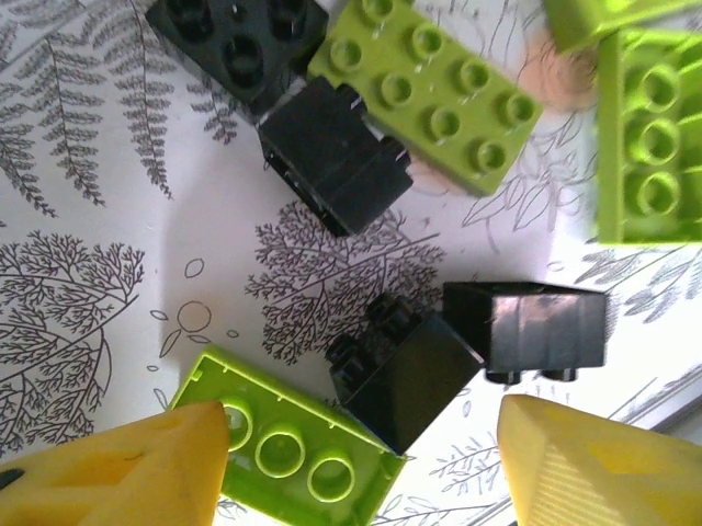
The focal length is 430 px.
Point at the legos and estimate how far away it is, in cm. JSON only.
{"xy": [428, 82], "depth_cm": 11.8}
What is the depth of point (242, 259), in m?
0.122
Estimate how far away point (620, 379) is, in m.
0.142
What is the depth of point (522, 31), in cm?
13.3
